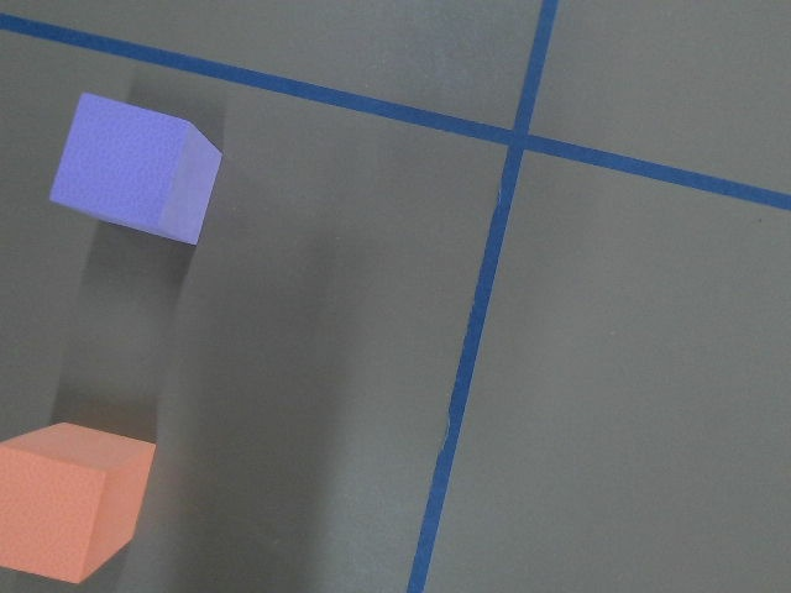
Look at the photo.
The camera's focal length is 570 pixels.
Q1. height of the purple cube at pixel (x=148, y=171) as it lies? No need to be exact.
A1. Approx. 6 centimetres

